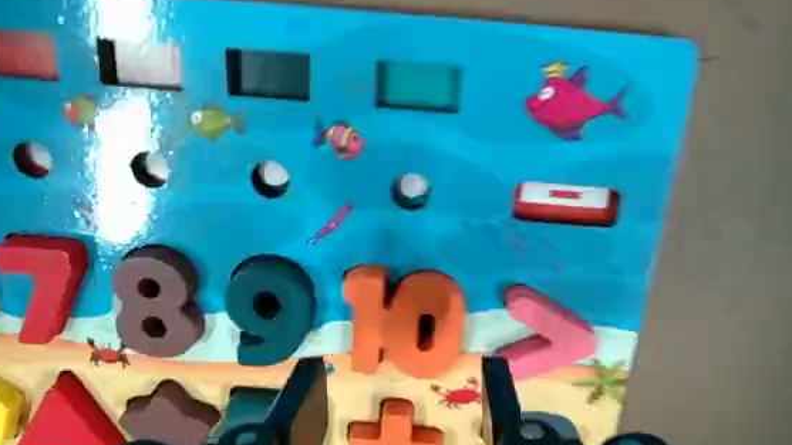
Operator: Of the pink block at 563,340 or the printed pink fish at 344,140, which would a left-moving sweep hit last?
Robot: the printed pink fish
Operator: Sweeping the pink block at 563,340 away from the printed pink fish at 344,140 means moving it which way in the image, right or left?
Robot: right
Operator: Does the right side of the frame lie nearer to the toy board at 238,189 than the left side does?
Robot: no
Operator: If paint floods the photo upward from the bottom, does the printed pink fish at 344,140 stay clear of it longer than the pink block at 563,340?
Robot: yes
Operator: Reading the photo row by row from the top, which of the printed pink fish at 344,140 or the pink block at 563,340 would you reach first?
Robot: the printed pink fish
